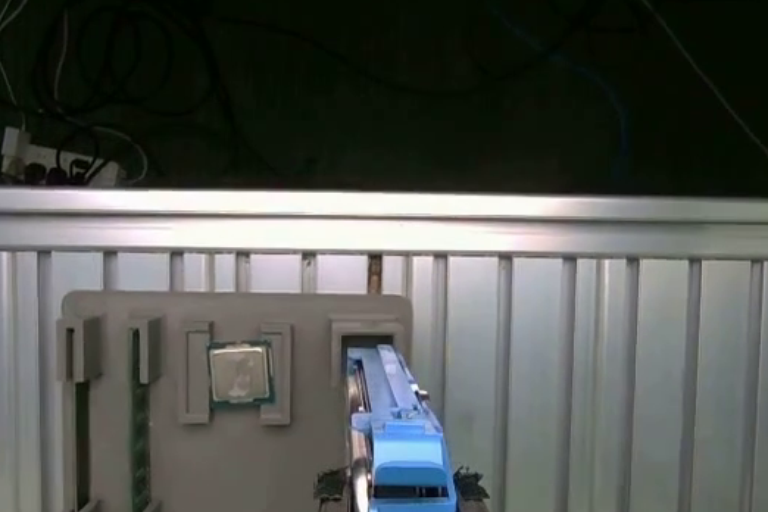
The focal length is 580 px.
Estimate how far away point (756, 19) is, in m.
1.174
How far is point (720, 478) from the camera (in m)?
0.364
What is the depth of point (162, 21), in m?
1.136
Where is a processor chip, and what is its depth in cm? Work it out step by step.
Position in the image: (240, 365)
Edge pixels: (239, 343), (241, 404)
Apparent span = sqrt((241 - 239)^2 + (404 - 343)^2) = 61 px
Physical span ≈ 3.5 cm
Distance = focal length * physical span / apparent span = 580 * 3.5 / 61 = 33.3 cm
